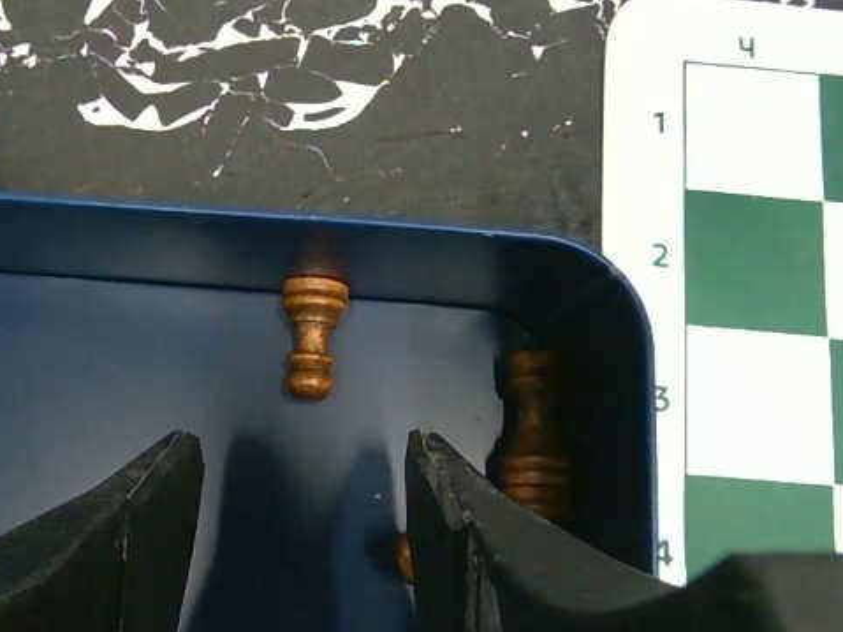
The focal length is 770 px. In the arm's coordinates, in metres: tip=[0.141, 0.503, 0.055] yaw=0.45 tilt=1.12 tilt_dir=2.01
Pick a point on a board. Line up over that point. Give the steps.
Board: pixel (842, 199)
Spot straight below the gripper: (300, 466)
Error right in the picture ≈ 0.143 m
Error up in the picture ≈ 0.068 m
Picture right, in the arm's axes = (cos(yaw), sin(yaw)) = (cos(0.45), sin(0.45)) = (0.900, 0.435)
Picture up, in the arm's axes = (-sin(yaw), cos(yaw)) = (-0.435, 0.900)
Move = error right × picture right + error up × picture up = 0.143 × (0.900, 0.435) + 0.068 × (-0.435, 0.900) = (0.099, 0.123) m
New position = tip + move = (0.141, 0.503) + (0.099, 0.123) = (0.240, 0.626) m
Distance to move = √(0.099² + 0.123²) = 0.158 m
Lined up already (within 0.02 m)? 0.158 ≥ 0.02, so no
